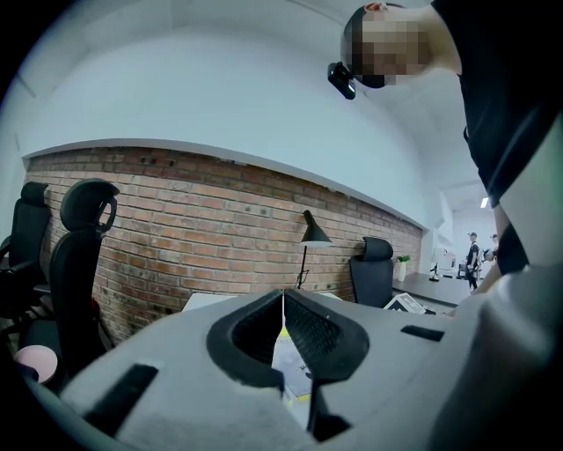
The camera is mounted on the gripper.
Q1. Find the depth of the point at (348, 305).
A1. 74 mm

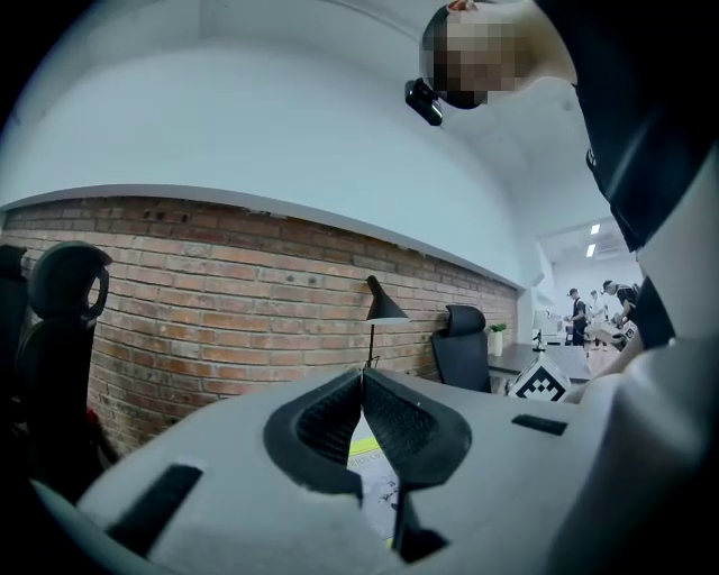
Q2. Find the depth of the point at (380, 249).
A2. 818 mm

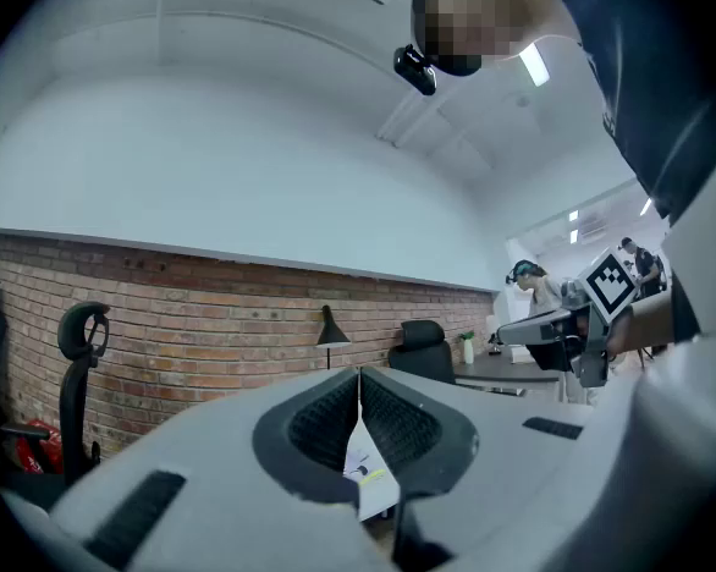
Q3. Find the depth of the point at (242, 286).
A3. 769 mm

